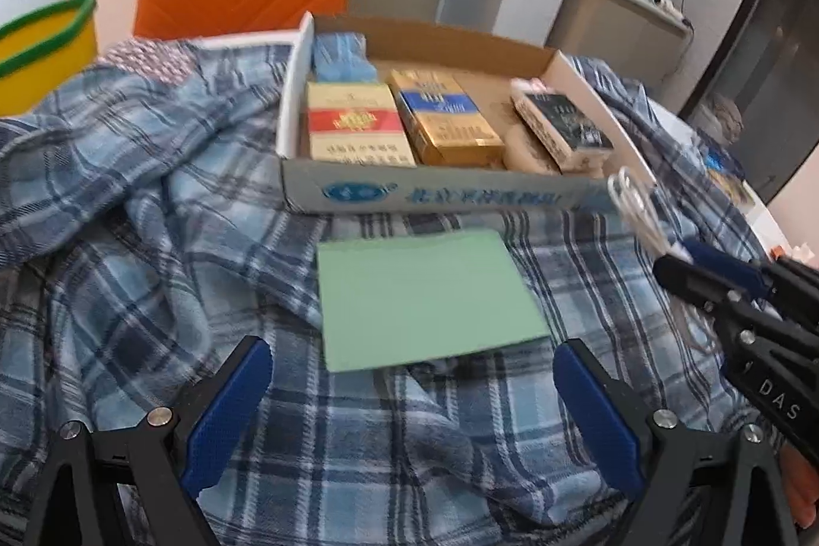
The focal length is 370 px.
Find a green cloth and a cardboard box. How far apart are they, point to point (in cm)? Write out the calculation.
Green cloth: at (406, 298), depth ≈ 15.4 cm
Cardboard box: at (482, 63), depth ≈ 30.9 cm
Gap across the image ≈ 20.2 cm
Depth gap = 30.9 - 15.4 = 15.5 cm
Distance = √(gap across the image² + depth gap²) = √(20.2² + 15.5²) = 25.5 cm
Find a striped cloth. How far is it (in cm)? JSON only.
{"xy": [116, 234], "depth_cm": 13.9}
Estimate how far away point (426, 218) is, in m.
0.197
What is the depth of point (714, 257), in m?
0.139
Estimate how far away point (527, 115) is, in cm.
23.6
